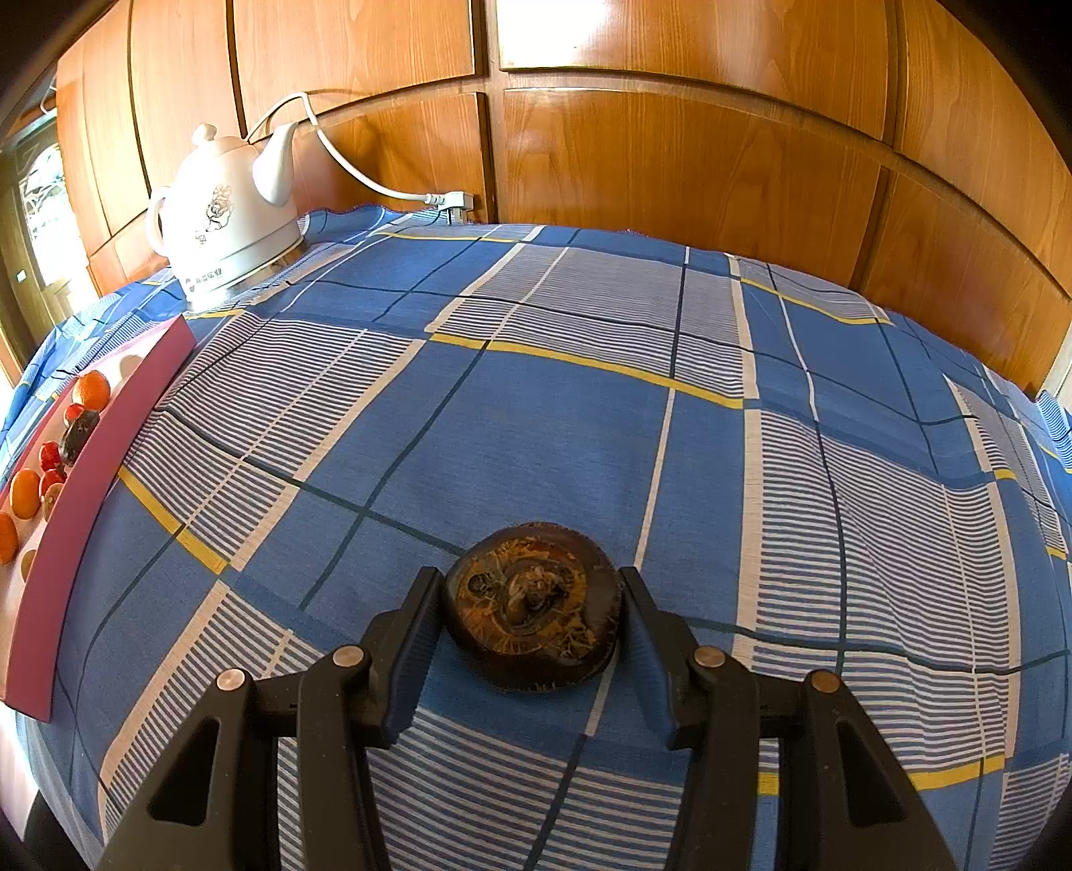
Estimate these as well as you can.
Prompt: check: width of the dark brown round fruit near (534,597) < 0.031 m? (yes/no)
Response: no

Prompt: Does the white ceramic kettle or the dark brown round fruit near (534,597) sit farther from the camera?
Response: white ceramic kettle

